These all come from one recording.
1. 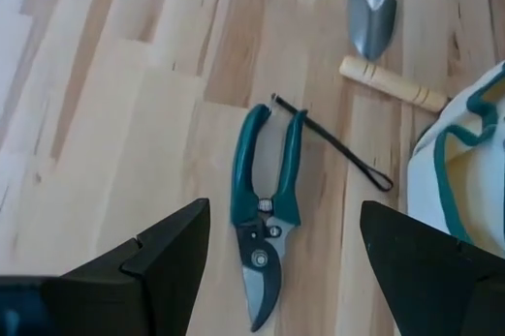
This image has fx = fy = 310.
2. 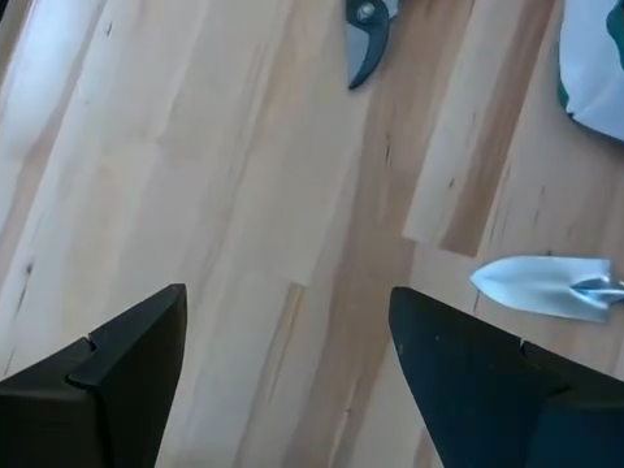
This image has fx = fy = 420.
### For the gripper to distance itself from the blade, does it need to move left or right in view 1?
Left

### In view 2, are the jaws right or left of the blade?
Left

